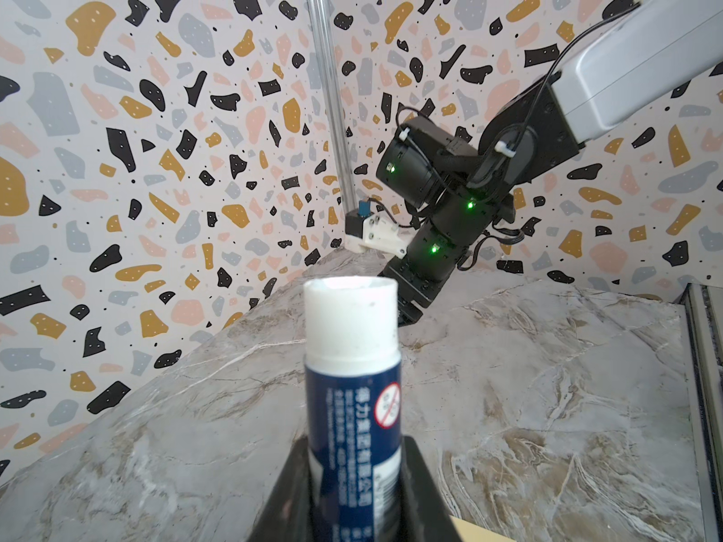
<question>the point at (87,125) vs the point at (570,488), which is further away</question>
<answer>the point at (87,125)</answer>
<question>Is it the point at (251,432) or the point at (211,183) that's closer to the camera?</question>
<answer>the point at (251,432)</answer>
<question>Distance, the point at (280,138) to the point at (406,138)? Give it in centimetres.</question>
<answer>47.8 cm</answer>
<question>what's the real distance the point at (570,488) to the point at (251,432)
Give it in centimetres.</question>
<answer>38.4 cm</answer>
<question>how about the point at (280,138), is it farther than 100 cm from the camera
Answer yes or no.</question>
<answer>no</answer>
